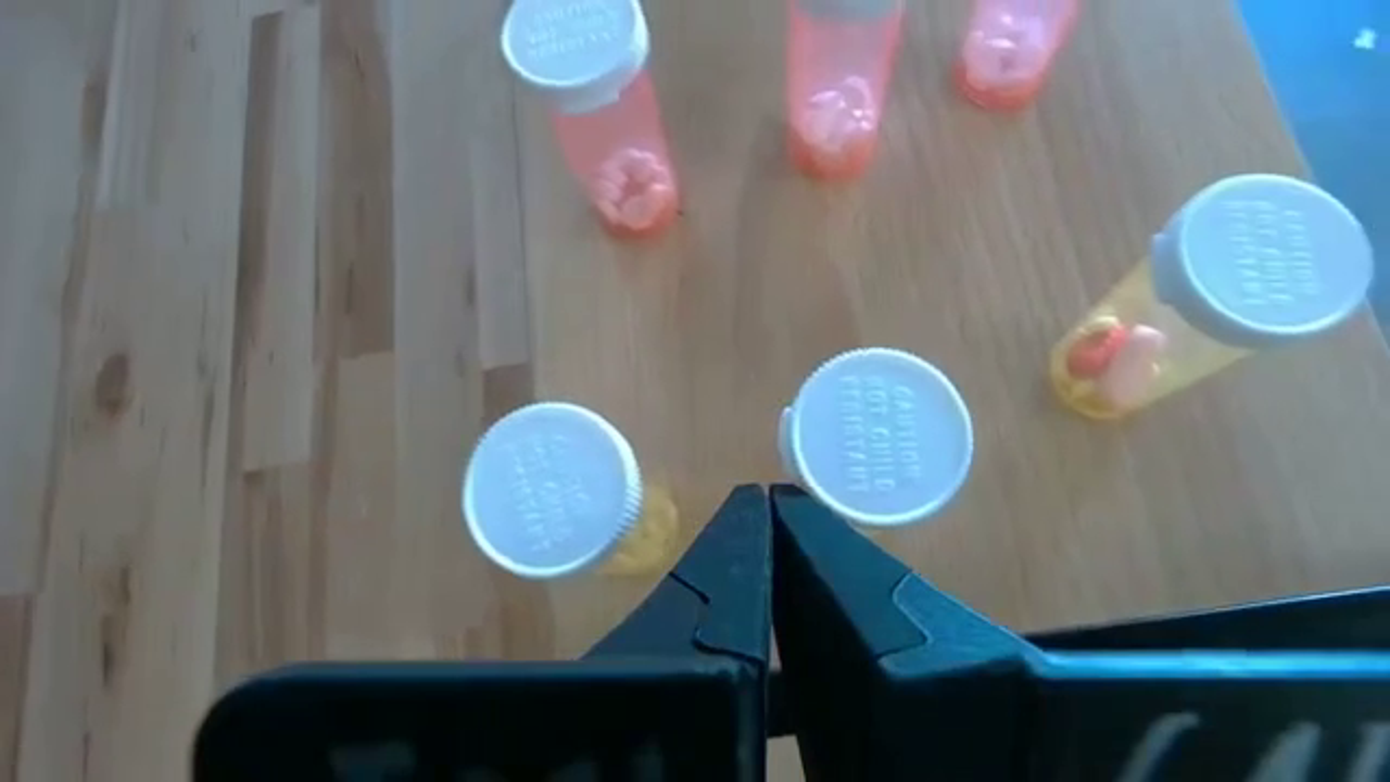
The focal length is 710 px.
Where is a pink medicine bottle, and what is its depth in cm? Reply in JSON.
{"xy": [576, 44], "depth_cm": 12.8}
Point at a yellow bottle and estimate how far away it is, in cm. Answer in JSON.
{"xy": [1252, 279], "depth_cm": 10.2}
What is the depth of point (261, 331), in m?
0.358
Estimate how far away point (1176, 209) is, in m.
0.170
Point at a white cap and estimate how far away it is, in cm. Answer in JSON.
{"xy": [552, 478], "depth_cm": 10.5}
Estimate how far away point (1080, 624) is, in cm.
14.9
